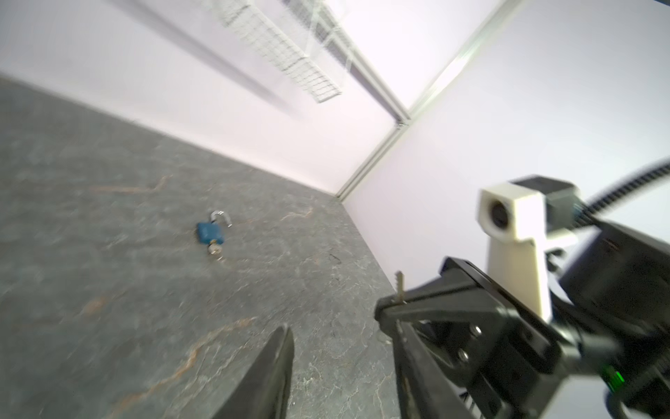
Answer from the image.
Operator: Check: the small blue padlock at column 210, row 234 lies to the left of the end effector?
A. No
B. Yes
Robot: B
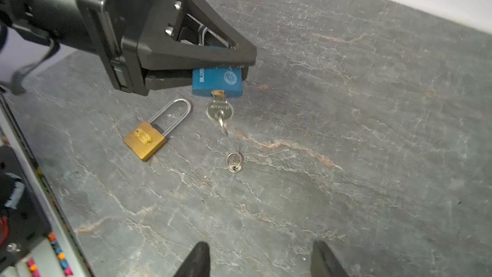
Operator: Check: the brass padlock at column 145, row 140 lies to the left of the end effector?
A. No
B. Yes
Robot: B
